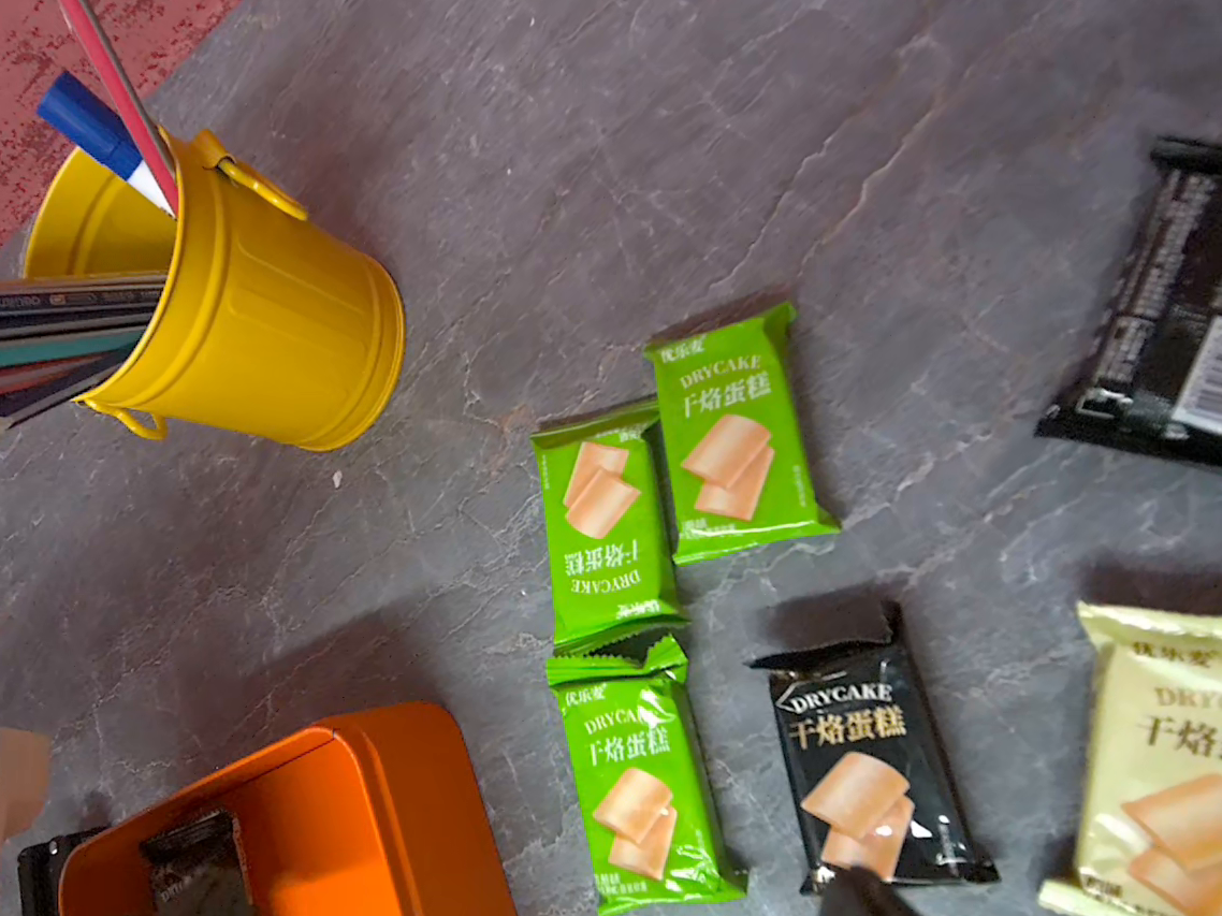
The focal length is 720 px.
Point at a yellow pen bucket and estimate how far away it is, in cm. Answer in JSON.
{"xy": [273, 343], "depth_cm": 27.1}
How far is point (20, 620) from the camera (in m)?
0.46
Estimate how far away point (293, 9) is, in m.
0.39
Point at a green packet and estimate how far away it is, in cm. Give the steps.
Location: (653, 830)
Endpoints: (578, 793), (700, 766)
Size in pixels = sqrt((700 - 578)^2 + (793 - 766)^2) = 125 px
Real size ≈ 4.3 cm
Distance = focal length * real size / size in pixels = 720 * 4.3 / 125 = 24.8 cm
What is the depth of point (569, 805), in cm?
26.9
